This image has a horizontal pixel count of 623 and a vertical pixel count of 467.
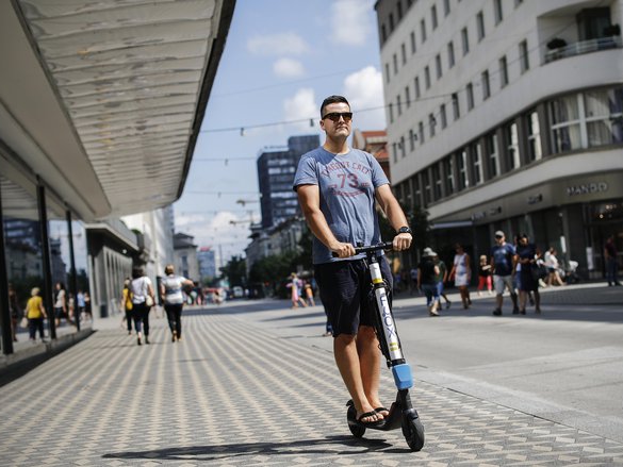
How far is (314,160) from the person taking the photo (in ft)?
18.2

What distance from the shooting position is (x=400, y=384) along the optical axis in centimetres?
500

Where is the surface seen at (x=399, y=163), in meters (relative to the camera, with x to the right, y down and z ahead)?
(6.07, -4.82, 61.75)

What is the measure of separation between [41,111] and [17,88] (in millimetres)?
1860

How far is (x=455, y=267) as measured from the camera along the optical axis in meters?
24.1

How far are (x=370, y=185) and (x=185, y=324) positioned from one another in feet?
89.5

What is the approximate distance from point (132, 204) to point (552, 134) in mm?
16780

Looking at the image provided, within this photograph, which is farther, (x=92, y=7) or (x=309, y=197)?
(x=92, y=7)

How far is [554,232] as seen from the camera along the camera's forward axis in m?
37.0

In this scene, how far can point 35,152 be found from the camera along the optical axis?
1957 centimetres

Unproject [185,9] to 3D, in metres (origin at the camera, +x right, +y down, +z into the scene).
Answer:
(-1.51, -2.69, 10.83)

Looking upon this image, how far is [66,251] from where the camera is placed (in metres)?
26.1

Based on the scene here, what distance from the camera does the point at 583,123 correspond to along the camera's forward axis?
115ft

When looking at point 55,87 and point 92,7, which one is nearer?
point 92,7

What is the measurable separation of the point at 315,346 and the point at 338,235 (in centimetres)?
948

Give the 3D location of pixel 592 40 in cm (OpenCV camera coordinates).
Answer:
(1093, -749, 3486)

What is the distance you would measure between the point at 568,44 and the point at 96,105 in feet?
81.9

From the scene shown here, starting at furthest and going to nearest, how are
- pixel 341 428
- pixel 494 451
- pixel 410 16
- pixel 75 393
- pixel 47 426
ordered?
pixel 410 16 → pixel 75 393 → pixel 47 426 → pixel 341 428 → pixel 494 451

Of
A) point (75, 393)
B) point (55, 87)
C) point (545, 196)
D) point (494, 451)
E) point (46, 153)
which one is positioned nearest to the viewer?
point (494, 451)

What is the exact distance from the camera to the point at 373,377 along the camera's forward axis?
5440 millimetres

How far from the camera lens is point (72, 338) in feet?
80.4

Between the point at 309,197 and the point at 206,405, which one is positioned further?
the point at 206,405

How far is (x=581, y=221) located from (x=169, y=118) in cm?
2238
